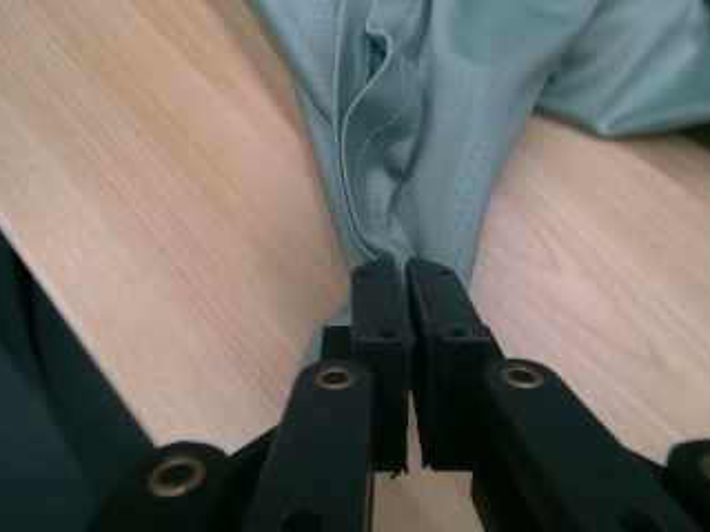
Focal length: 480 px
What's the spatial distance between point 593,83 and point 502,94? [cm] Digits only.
4.3

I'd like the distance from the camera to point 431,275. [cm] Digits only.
10.1

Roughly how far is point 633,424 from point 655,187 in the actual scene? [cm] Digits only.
8.6

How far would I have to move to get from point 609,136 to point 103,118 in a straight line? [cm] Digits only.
18.6

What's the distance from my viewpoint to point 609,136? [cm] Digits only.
17.6

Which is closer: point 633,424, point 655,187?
point 633,424

